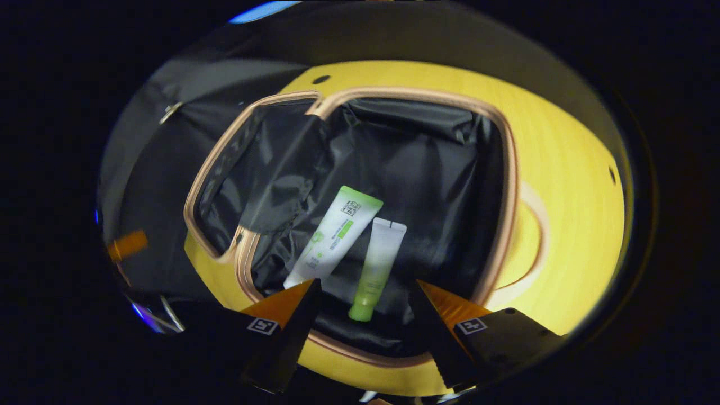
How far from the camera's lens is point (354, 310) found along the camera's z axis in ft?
0.504

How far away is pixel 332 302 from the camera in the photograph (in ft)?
0.549

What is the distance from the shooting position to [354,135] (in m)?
0.243

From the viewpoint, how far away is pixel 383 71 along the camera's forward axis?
0.301 m

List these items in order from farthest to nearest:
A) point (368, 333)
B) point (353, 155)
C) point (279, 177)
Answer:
point (353, 155)
point (279, 177)
point (368, 333)

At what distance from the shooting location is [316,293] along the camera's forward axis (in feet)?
0.428

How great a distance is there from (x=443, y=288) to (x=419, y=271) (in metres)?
0.032

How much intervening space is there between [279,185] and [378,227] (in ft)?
0.388

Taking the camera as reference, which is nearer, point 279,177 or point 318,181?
point 279,177

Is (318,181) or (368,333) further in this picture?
(318,181)

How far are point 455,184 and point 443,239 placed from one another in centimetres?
7.0

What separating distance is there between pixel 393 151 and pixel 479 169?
0.360ft

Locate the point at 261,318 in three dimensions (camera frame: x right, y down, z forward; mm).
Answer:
(-54, 69, 69)

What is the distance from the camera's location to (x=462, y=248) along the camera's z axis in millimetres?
144

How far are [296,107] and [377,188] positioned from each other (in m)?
0.217

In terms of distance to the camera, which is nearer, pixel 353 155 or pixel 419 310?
pixel 419 310

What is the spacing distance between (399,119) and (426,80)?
0.613 feet

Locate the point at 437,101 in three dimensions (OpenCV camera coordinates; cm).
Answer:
(9.3, -14.5, 16.9)

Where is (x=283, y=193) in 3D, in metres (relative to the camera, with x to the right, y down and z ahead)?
(-0.086, -0.017, 0.187)

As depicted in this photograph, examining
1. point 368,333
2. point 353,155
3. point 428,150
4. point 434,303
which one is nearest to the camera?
point 434,303

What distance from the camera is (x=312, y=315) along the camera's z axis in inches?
4.39

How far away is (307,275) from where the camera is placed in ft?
0.563

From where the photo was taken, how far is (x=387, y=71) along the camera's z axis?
298 millimetres
